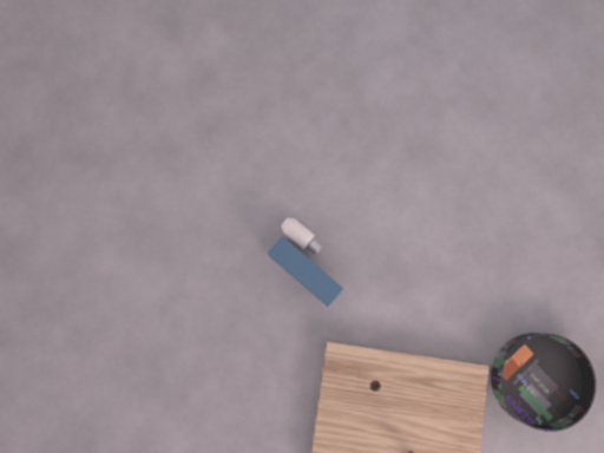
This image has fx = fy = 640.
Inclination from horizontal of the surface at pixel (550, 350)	0°
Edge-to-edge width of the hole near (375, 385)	0.01m
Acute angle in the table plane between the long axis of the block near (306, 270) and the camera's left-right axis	41°
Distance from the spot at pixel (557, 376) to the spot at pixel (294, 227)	0.32m
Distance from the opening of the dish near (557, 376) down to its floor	0.03m
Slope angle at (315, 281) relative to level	0°
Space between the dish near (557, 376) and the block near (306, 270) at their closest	0.18m
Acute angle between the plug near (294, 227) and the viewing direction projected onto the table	52°
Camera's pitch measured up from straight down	8°
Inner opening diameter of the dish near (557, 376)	0.09m
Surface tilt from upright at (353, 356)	90°
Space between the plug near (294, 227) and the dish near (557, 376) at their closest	0.22m
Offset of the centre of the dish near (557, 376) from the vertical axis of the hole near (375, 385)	0.18m
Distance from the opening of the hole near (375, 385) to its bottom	0.02m
